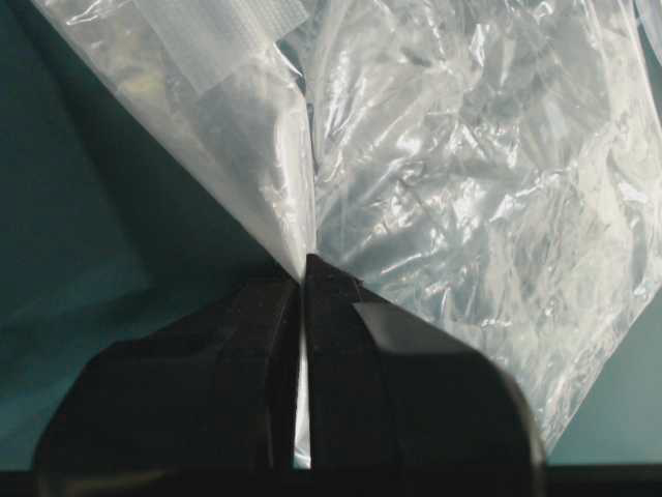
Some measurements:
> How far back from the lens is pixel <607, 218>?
around 225 mm
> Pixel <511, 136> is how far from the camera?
around 194 mm
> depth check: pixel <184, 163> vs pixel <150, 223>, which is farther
pixel <184, 163>
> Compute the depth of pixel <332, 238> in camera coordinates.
around 170 mm
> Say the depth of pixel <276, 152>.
around 160 mm
